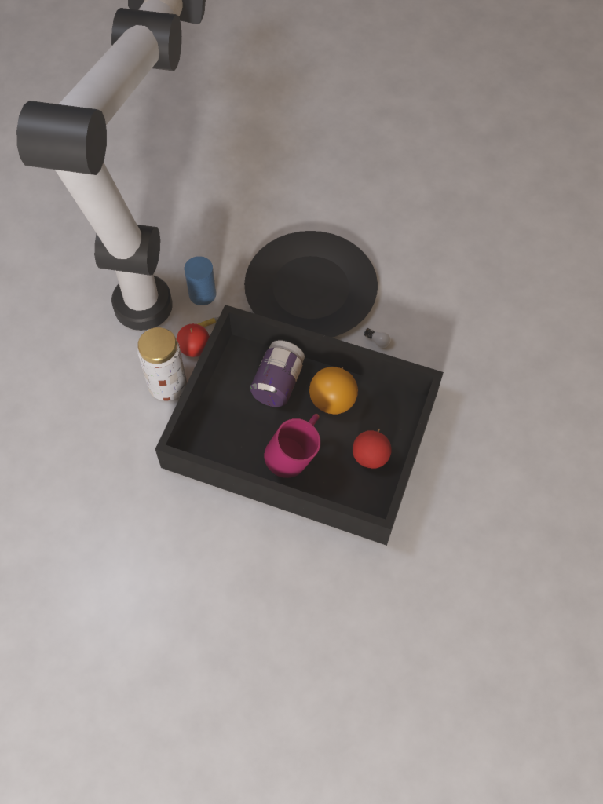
how wide the cylinder is, in m? Answer in JSON.
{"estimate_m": 0.05}
the jar at x=162, y=363, width
In m, please. Answer in JSON.
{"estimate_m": 0.07}
nearer the camera? the jar at x=162, y=363 or the plate
Answer in JSON.
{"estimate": "jar"}
What size is the cylinder along its longest edge, in m? Answer in JSON.
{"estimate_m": 0.09}
